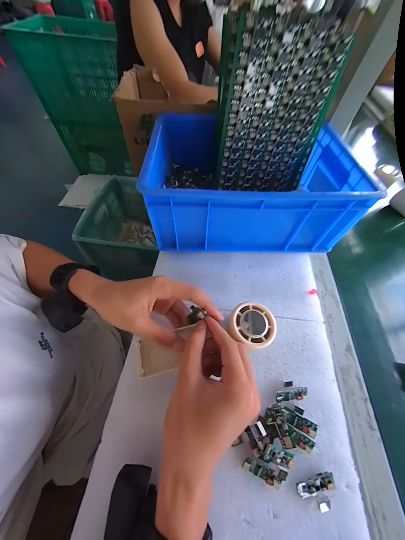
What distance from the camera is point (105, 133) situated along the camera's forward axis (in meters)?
1.54

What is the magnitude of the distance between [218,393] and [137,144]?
512mm

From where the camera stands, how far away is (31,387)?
0.21 m

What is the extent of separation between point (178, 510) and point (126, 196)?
1.24 metres

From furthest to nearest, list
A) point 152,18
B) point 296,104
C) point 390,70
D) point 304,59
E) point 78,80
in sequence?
point 78,80, point 390,70, point 152,18, point 296,104, point 304,59

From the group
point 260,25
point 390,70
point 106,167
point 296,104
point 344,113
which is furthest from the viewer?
point 106,167

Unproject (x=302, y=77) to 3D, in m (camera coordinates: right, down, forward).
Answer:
(0.146, -0.280, 0.273)

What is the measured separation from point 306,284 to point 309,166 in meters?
0.27

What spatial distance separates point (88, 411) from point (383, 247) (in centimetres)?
79.8

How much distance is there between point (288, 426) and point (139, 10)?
1009 millimetres

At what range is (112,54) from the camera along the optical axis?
1172 millimetres

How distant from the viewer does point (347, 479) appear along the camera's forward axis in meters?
0.20

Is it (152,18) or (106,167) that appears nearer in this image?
(152,18)

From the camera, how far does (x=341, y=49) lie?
0.25 meters

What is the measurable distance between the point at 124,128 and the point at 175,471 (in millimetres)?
560

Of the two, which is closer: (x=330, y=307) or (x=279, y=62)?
(x=279, y=62)

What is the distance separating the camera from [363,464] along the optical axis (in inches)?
8.93

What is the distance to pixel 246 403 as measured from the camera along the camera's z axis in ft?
0.52

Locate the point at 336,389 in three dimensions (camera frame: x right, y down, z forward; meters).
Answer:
(0.169, 0.152, 0.238)

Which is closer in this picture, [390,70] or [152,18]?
[152,18]

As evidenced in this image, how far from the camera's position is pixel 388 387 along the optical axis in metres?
0.27

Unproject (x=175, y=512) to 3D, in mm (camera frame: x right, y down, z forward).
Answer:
(-20, 177, 137)

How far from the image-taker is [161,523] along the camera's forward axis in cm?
13.7
